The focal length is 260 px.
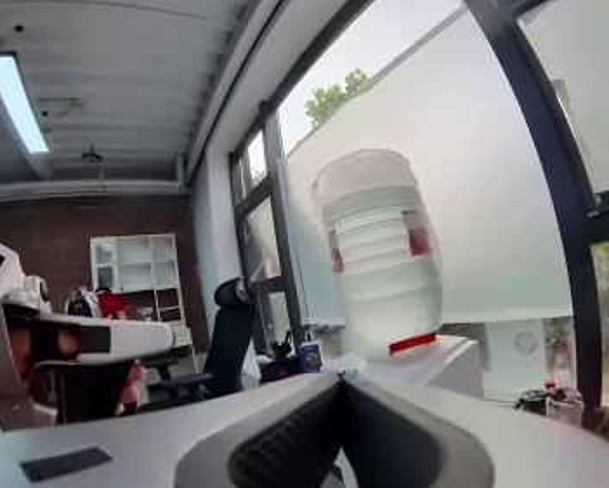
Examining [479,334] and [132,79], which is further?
[132,79]

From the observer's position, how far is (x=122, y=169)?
119.93 inches

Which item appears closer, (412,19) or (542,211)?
(542,211)

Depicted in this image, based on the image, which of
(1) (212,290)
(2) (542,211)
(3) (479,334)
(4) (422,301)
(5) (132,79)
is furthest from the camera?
(1) (212,290)

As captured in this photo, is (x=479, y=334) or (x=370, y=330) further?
(x=479, y=334)

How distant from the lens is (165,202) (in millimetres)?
3326

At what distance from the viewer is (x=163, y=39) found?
5.003ft

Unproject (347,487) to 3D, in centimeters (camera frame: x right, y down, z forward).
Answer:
(10.0, 67.5, 56.7)

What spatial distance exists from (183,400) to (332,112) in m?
1.902

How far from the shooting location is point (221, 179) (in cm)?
274.9

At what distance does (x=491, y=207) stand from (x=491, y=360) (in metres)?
0.639

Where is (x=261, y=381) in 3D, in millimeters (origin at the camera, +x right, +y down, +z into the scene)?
(-333, 998, 1802)

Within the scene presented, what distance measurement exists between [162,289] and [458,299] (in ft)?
10.236

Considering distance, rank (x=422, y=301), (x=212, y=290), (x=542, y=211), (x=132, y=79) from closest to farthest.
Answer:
(x=422, y=301) → (x=542, y=211) → (x=132, y=79) → (x=212, y=290)

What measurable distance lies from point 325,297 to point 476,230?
1052 mm

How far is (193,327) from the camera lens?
317.1 centimetres

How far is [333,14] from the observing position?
1.305 meters

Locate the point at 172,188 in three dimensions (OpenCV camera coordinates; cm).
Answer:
(-169.6, -70.4, 321.5)

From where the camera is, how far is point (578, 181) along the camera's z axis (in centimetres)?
48.0

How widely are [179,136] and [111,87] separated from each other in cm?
98.9

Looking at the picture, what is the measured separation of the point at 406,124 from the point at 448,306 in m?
0.813

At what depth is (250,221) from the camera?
2652 millimetres

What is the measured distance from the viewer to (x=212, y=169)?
2.721 metres
